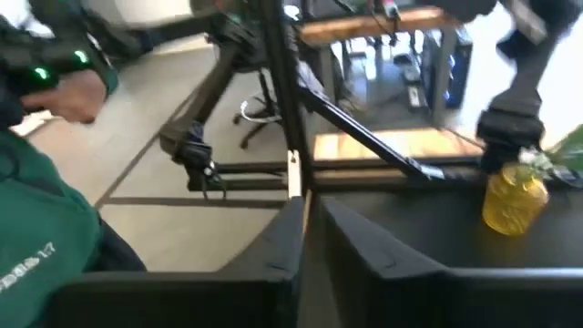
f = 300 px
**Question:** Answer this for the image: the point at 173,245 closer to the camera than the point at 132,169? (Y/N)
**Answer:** Y

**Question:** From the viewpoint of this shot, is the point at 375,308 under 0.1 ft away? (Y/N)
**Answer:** N

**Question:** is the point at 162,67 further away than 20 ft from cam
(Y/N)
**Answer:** N

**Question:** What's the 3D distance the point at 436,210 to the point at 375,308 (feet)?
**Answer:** 1.8

